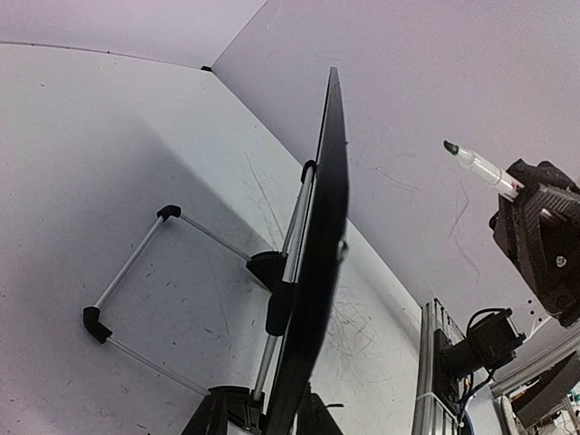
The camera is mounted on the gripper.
Find how much the marker is above or below the end effector axis, per the wrist camera. Answer in cm. up: 6 cm
Give the lateral move that would center the gripper on the marker. Answer in cm. right: 9 cm
What forward distance along the gripper's pointing direction separates the fingertips from the marker? Answer in cm. 6 cm
